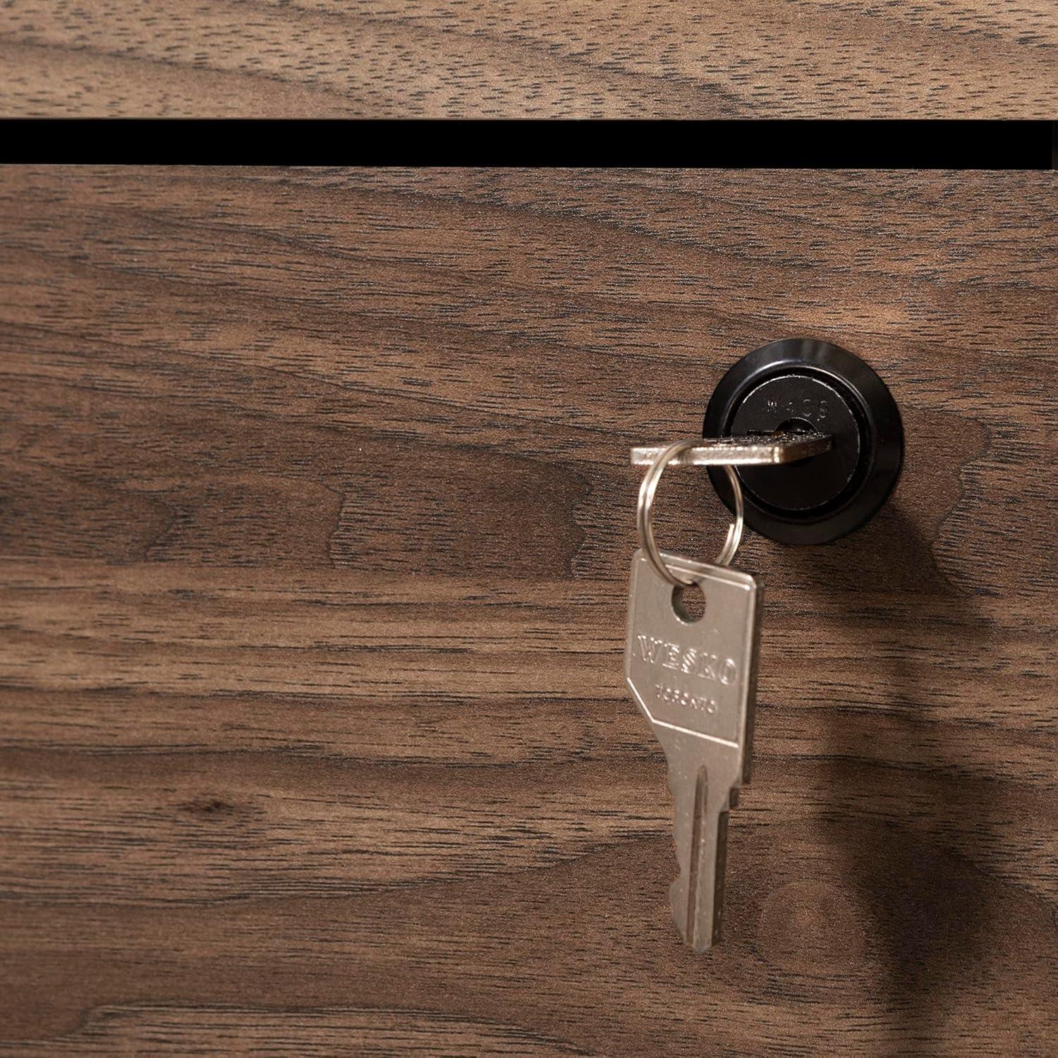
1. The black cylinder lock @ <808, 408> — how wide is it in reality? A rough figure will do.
1 in.
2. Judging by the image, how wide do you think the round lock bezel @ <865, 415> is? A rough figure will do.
1 in.
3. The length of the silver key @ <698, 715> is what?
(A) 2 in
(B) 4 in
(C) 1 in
A
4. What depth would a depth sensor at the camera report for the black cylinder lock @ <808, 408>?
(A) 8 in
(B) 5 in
A
